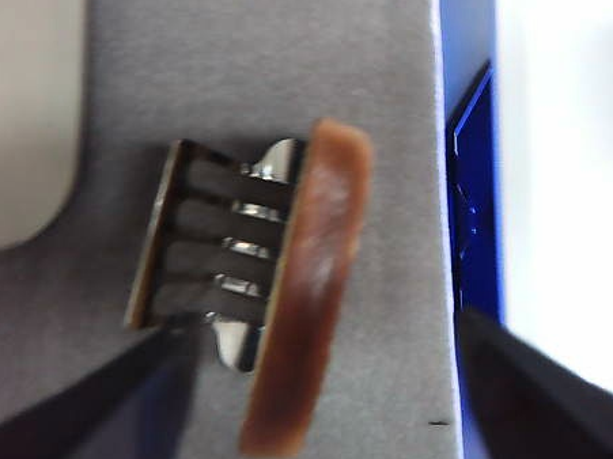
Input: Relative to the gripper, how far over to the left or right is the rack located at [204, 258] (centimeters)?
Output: left by 6.4
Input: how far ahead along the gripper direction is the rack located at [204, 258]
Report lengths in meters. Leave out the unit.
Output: 0.177
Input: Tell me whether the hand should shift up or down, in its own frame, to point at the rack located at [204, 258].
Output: down
